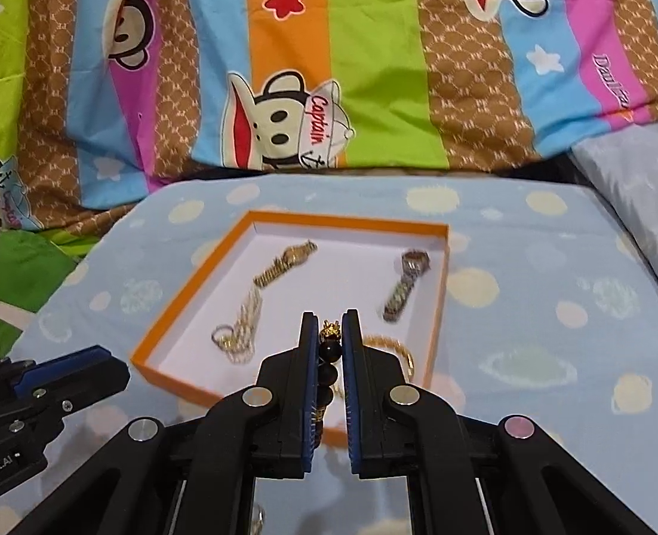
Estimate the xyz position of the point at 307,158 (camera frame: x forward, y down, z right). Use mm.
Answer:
(532, -161, -32)

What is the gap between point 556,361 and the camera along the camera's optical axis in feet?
0.74

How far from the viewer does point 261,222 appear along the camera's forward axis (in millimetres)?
386

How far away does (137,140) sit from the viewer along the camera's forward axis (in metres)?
0.62

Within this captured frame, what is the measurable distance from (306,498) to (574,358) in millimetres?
207

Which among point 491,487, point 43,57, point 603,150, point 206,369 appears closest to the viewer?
point 491,487

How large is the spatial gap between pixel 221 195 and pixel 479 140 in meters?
0.37

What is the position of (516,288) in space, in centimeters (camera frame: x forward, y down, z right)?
(28.7, 2.0, 15.9)

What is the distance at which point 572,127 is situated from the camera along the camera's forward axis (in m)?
0.41

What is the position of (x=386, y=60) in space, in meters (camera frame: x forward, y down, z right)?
(0.487, -0.307, 0.086)

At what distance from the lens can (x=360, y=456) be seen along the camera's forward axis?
0.223 feet

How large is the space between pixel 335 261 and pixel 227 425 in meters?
0.28

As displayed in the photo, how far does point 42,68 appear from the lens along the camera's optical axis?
434mm

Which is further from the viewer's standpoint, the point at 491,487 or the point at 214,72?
the point at 214,72

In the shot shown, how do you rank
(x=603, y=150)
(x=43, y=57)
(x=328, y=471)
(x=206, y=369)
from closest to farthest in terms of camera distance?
1. (x=328, y=471)
2. (x=206, y=369)
3. (x=603, y=150)
4. (x=43, y=57)

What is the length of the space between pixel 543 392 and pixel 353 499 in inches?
5.57

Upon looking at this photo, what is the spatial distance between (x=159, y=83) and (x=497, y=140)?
60.8 centimetres

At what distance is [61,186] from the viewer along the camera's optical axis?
1.771 ft

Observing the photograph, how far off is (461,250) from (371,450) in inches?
11.62

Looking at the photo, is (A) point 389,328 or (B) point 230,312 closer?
(A) point 389,328

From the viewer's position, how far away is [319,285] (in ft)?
1.07

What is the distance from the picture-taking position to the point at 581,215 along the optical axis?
0.34 metres

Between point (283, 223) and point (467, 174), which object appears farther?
point (467, 174)
